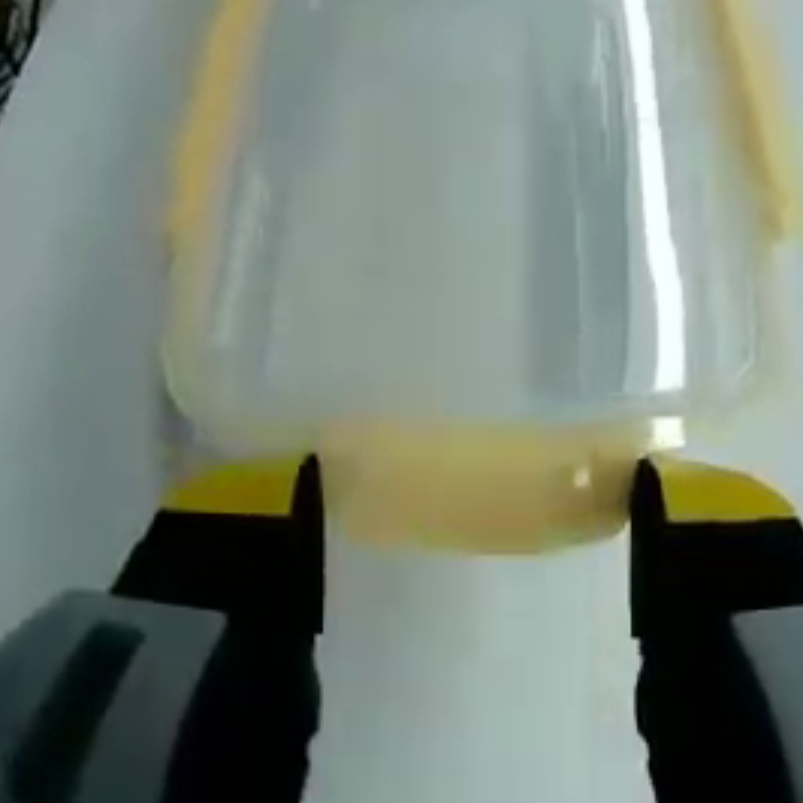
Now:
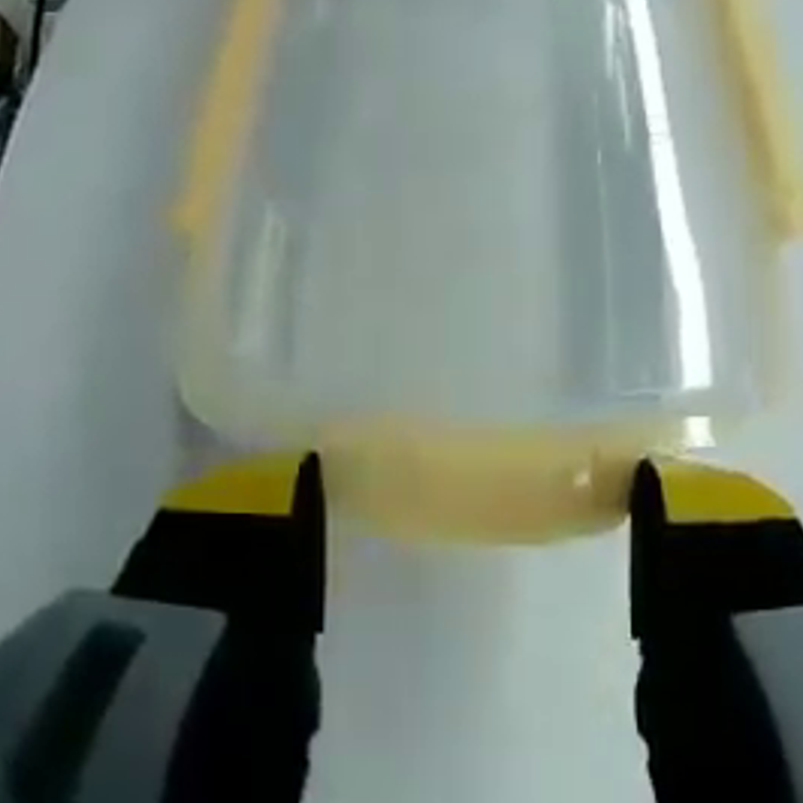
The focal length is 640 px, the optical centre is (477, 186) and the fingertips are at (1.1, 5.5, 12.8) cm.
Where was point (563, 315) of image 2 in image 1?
[527, 314]
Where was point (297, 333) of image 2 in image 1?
[277, 323]
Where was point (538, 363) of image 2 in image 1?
[515, 362]
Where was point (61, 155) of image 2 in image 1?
[52, 131]
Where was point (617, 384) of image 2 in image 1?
[589, 386]
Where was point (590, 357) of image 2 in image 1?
[564, 358]
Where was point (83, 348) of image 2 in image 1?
[66, 327]
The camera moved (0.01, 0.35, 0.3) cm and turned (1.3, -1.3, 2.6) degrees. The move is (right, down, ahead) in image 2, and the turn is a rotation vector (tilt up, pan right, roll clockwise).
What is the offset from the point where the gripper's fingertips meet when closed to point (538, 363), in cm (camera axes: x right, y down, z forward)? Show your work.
Same point in image 1: (515, 362)
Lens distortion: too large to triangulate
Depth ≈ 19.6 cm
Right of the camera ≈ 1.9 cm
Down from the camera ≈ 5.6 cm
From the fingertips = (right, down, depth) − fingertips = (1.9, 5.6, 19.6) − (1.1, 5.5, 12.8) = (0.8, 0.1, 6.8) cm
Between the fingers? no
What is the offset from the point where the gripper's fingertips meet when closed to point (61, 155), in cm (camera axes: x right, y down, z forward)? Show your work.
Same point in image 1: (52, 131)
Lens distortion: too large to triangulate
Depth ≈ 24.1 cm
Right of the camera ≈ -18.5 cm
Down from the camera ≈ -1.4 cm
From the fingertips = (right, down, depth) − fingertips = (-18.5, -1.4, 24.1) − (1.1, 5.5, 12.8) = (-19.6, -6.9, 11.3) cm
Between the fingers? no
